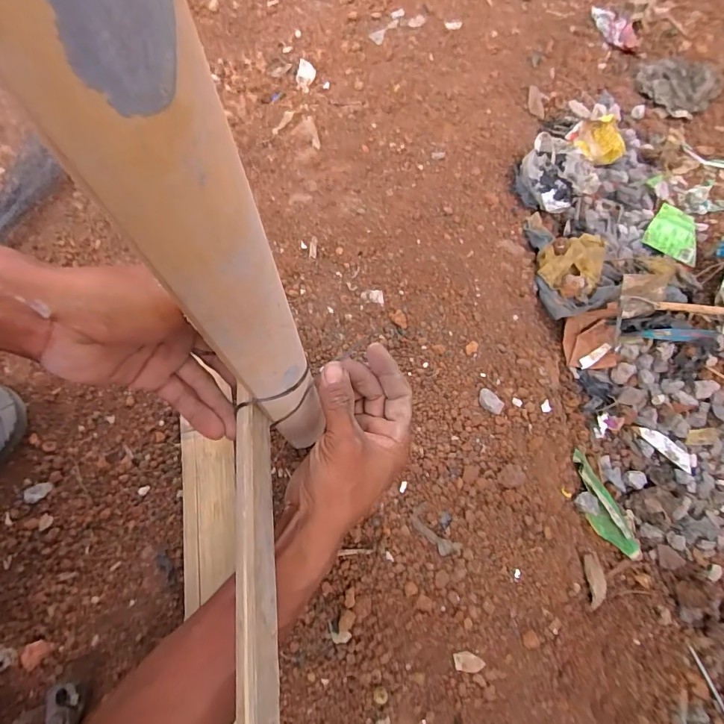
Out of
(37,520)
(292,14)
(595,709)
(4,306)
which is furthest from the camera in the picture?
(292,14)

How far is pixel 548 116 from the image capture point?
0.65 metres

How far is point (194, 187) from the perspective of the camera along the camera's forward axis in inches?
4.52

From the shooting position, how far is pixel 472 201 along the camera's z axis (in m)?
0.54

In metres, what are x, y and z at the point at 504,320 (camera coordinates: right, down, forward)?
(0.162, -0.047, 0.487)

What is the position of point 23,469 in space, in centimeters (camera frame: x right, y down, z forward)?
(-34.9, 11.0, 44.2)

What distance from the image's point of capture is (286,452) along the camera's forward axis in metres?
0.43

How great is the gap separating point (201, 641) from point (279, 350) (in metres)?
0.21

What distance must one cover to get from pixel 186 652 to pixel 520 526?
29.6cm

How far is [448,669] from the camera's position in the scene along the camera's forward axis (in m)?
0.36

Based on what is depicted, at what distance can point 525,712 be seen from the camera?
0.35m

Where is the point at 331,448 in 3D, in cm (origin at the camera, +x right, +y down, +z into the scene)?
(-2.1, 5.8, 28.7)

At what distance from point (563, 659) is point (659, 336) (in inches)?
14.53

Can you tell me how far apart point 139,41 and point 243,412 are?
207 mm

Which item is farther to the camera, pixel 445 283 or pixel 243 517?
pixel 445 283

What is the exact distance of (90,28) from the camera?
0.246 ft

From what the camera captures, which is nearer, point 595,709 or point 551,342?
point 595,709

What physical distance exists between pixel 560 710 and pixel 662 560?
21.6cm

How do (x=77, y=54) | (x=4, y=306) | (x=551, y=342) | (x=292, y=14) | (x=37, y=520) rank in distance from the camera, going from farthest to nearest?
1. (x=292, y=14)
2. (x=551, y=342)
3. (x=37, y=520)
4. (x=4, y=306)
5. (x=77, y=54)

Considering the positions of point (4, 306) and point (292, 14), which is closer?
point (4, 306)

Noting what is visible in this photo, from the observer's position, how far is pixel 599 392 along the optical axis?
499mm

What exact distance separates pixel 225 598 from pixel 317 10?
38.29 inches

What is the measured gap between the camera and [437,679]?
36.0 centimetres
